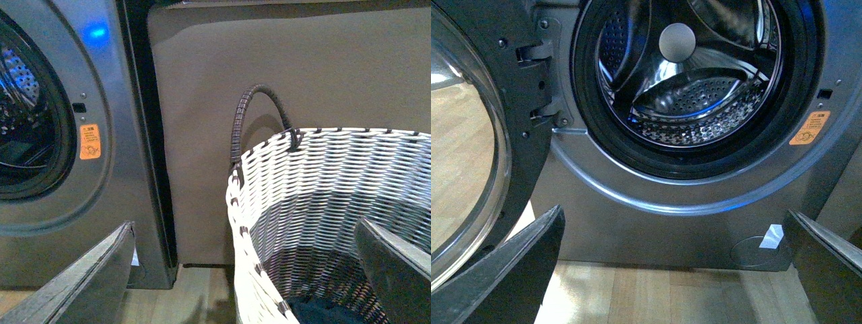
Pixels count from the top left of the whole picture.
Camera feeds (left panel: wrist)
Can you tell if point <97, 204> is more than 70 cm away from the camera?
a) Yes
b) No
b) No
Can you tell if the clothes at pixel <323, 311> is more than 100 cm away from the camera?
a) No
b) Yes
a) No
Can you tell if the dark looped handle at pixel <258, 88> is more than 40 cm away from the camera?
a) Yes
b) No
b) No
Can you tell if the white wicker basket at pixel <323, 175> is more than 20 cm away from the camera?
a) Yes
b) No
a) Yes
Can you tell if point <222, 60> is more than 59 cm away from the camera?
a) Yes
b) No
b) No
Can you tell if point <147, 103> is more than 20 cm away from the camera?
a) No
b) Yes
b) Yes
